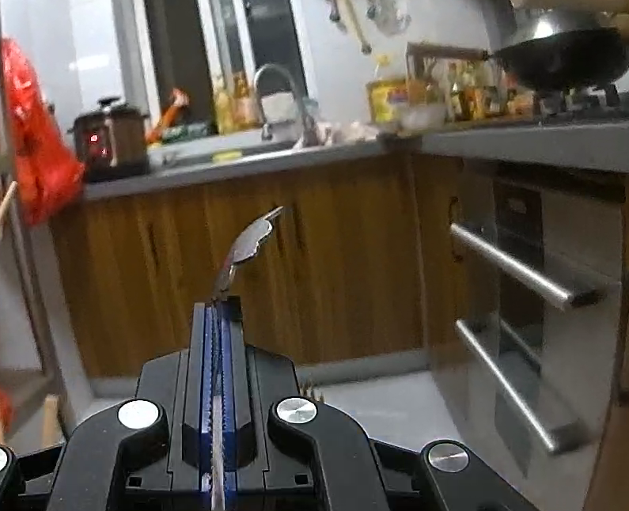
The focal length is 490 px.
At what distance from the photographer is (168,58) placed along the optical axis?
2.009 meters

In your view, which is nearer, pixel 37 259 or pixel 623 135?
pixel 623 135

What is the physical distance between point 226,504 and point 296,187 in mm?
1414

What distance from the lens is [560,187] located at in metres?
0.571

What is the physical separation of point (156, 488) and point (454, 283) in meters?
1.150

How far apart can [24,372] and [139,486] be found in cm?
93.2

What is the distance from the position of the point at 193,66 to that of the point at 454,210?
148.1 cm

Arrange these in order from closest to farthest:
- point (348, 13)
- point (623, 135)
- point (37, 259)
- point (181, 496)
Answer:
point (181, 496) < point (623, 135) < point (37, 259) < point (348, 13)

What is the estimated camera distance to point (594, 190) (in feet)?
1.630

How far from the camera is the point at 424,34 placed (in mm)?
1772

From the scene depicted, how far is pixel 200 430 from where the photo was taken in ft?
0.269

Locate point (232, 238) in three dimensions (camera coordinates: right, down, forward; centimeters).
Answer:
(-25.4, -5.2, 149.5)

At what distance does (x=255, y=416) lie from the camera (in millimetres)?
86

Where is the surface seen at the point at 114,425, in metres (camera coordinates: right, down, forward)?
(-0.033, 0.030, 0.076)

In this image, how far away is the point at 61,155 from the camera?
1259 millimetres

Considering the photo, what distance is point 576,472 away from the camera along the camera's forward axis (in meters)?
0.547

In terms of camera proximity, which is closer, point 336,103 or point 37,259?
point 37,259
